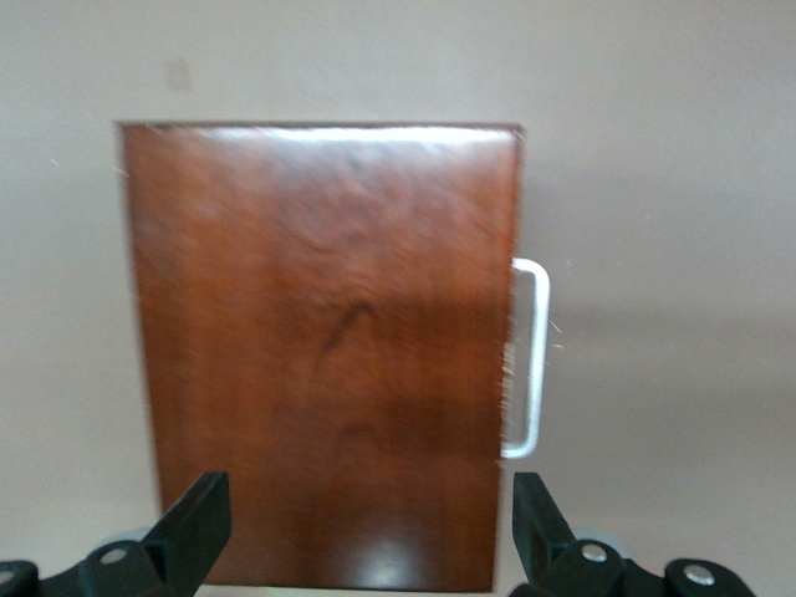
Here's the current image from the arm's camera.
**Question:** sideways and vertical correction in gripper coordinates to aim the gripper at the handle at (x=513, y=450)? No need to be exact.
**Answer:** right by 14 centimeters and down by 14 centimeters

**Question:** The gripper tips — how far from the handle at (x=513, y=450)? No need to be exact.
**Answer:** 44 centimeters

